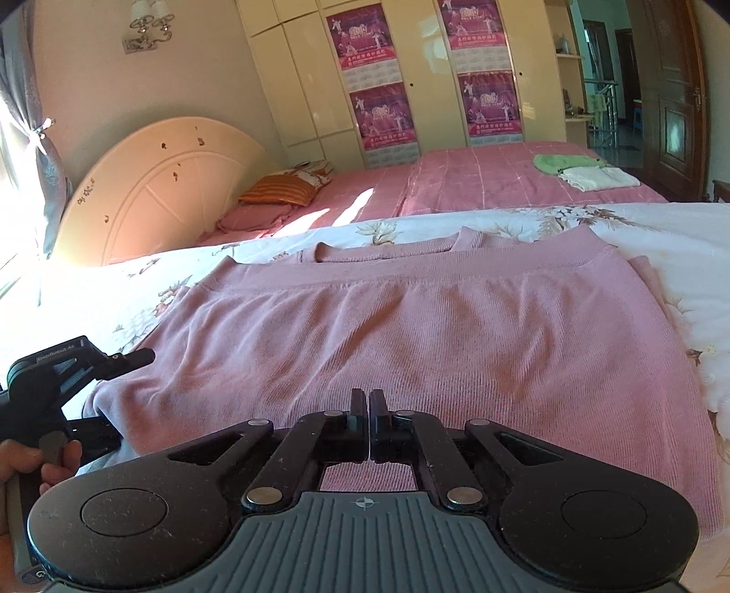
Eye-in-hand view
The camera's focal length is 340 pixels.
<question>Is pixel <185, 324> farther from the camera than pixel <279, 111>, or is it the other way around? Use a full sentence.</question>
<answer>In terms of distance to the camera, between pixel <185, 324> and pixel <279, 111> the larger belongs to pixel <279, 111>.</answer>
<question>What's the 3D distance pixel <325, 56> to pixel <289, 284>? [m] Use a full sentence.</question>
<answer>The distance of pixel <325, 56> from pixel <289, 284> is about 2.26 metres.</answer>
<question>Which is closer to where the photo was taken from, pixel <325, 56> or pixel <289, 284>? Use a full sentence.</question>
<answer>Looking at pixel <325, 56> and pixel <289, 284>, the camera sits closer to pixel <289, 284>.</answer>
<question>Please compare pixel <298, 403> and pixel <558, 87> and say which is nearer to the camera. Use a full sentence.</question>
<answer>The nearer to the camera, of pixel <298, 403> and pixel <558, 87>, is pixel <298, 403>.</answer>
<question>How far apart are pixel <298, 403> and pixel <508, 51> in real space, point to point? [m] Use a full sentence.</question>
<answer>The distance separating pixel <298, 403> and pixel <508, 51> is roughly 2.42 metres.</answer>
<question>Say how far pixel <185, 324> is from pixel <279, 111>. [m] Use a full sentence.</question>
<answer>The distance of pixel <185, 324> from pixel <279, 111> is about 2.33 metres.</answer>
